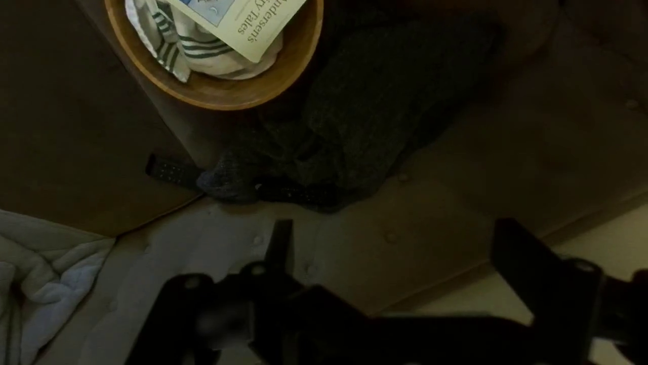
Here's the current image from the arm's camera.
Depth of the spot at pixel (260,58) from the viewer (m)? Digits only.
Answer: 0.554
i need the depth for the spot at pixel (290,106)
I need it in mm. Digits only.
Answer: 606
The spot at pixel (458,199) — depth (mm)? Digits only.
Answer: 670
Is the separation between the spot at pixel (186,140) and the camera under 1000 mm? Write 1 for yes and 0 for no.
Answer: 1
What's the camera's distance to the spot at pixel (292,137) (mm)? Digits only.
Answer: 614
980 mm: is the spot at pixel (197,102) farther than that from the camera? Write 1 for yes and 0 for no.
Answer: 0
